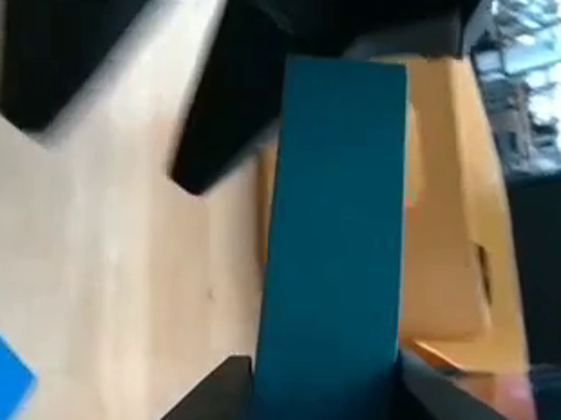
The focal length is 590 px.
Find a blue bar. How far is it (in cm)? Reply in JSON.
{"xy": [328, 335], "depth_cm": 10.1}
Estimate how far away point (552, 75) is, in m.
3.660
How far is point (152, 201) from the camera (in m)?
0.253
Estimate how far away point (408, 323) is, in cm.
30.3
